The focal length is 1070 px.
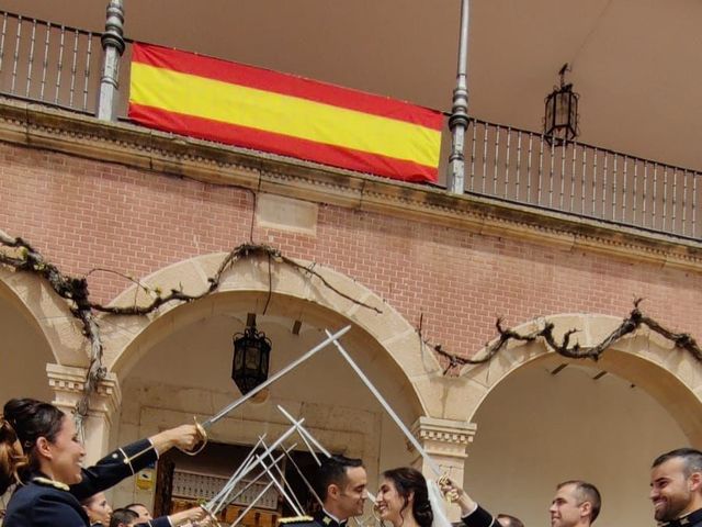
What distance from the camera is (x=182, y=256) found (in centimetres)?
916

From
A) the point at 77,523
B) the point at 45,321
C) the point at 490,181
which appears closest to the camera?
the point at 77,523

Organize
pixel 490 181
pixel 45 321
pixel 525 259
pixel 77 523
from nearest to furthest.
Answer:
pixel 77 523, pixel 45 321, pixel 525 259, pixel 490 181

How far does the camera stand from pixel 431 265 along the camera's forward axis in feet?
32.4

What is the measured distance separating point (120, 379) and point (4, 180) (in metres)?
1.90

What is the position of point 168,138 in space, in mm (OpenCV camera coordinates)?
(-1573, -1072, 9195)

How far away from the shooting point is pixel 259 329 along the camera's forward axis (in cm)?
1162

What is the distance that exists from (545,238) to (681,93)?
4863mm

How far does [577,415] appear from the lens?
12.8m

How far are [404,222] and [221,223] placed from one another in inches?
67.6

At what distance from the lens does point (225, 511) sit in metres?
11.2

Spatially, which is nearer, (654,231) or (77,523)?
(77,523)

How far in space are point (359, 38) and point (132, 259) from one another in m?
5.17

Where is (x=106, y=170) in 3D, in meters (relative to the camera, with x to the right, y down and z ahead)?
(-2.09, -0.79, 9.12)

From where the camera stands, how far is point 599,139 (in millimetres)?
13852

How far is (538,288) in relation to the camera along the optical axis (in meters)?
10.2

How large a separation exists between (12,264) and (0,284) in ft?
0.75

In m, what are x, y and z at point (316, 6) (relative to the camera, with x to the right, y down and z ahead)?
(-0.41, -3.06, 12.70)

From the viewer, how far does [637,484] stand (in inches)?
503

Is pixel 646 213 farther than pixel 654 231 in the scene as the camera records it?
Yes

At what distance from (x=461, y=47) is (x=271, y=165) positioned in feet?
7.99

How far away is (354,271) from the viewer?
31.5ft
